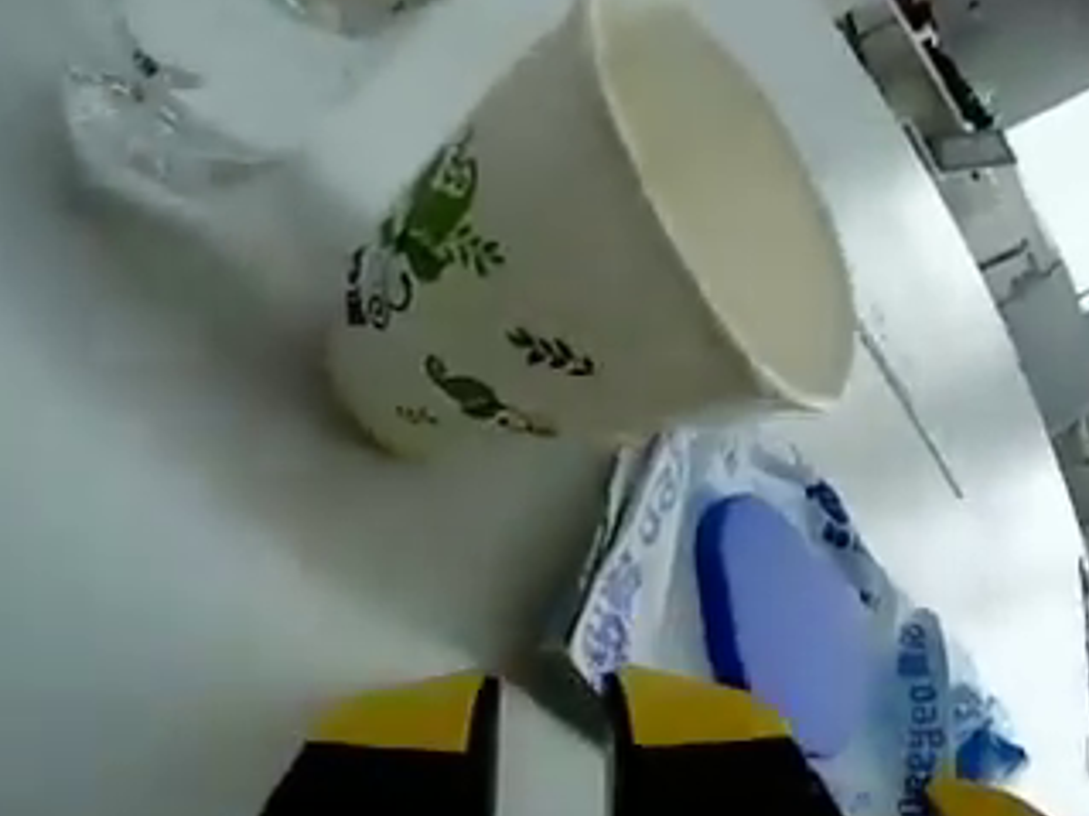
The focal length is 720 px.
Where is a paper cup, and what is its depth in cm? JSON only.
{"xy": [612, 261], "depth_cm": 8.3}
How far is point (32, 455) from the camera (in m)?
0.089
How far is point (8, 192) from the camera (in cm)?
9.6
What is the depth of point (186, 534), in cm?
10.4
